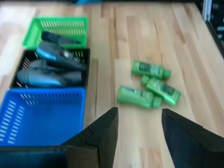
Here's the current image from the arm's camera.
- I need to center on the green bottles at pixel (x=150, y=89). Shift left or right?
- right
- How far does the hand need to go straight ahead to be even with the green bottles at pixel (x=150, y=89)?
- 24.4 cm
